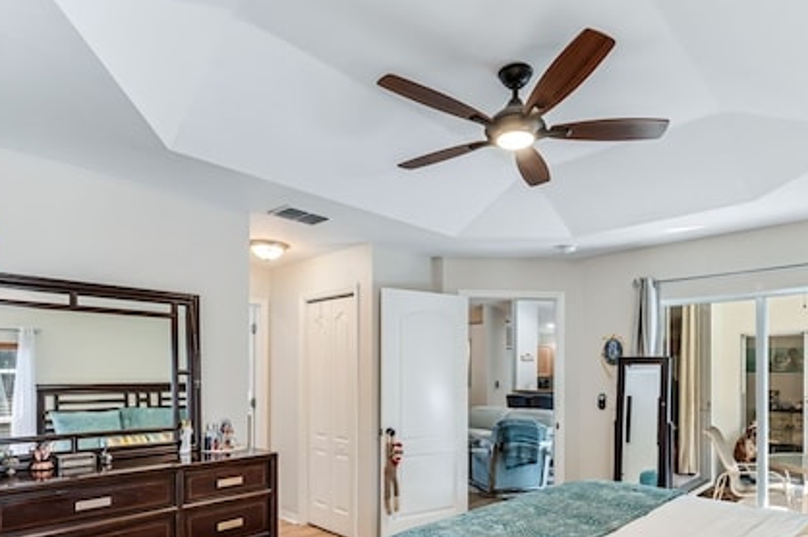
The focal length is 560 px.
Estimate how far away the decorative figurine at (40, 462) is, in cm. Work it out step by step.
Opposite edges: (42, 441), (42, 479)
Physical span ≈ 17.0 cm
Span in the image = 479 − 441 = 38 px
Depth = focal length × physical span ÷ span in the image = 560 × 17.0 ÷ 38 = 250.5 cm
